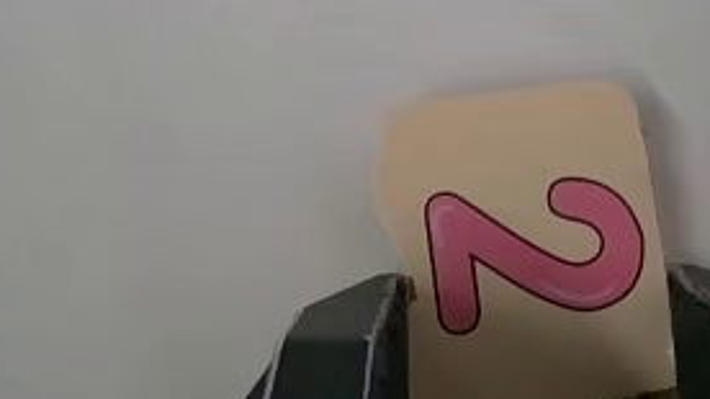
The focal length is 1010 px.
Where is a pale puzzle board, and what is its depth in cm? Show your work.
Location: (515, 194)
Opposite edges: (414, 280), (661, 243)
Span in pixels = sqrt((661 - 414)^2 + (280 - 243)^2) = 250 px
Physical span ≈ 2.5 cm
Depth = focal length * physical span / span in pixels = 1010 * 2.5 / 250 = 10.1 cm
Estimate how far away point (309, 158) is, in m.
0.112
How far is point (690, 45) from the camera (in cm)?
11.4
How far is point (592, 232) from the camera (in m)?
0.101
